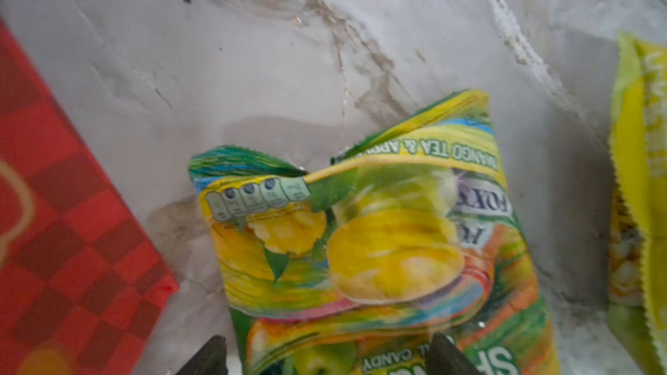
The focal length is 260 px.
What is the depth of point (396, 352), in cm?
9.1
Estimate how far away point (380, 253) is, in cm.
9.3
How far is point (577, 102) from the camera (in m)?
0.137
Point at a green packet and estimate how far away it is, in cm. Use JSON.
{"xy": [372, 252], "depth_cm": 9.3}
